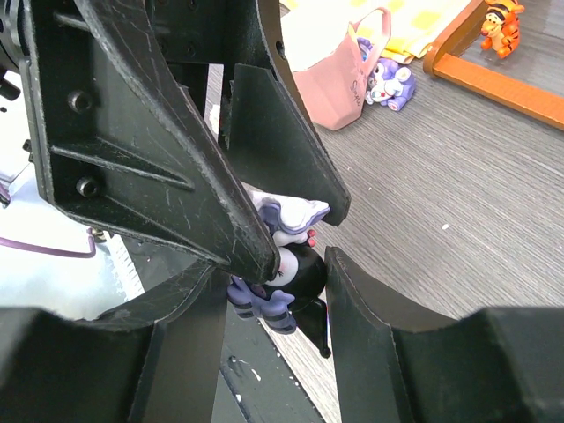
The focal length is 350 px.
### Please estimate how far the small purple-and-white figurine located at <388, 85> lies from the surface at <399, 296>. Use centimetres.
30.3

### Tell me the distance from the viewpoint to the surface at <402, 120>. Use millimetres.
359

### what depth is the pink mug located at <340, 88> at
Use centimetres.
32.0

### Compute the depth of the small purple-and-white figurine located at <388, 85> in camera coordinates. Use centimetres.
34.3

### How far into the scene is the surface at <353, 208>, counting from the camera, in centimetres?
34.7

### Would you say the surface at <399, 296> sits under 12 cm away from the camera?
yep

